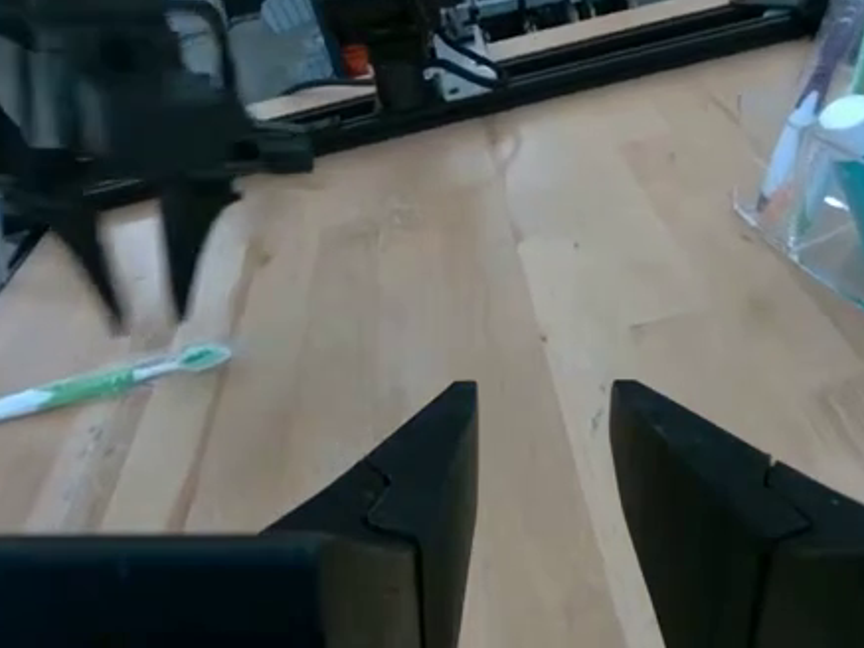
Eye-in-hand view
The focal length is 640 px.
**fingertips to the green-and-white toothbrush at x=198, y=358, forward component along the approach axis only?
A: 0.500 m
B: 0.248 m**
B

**What left-right shift would put the TCP in line with the green-and-white toothbrush?
A: 0.181 m to the left
B: 0.181 m to the right**
A

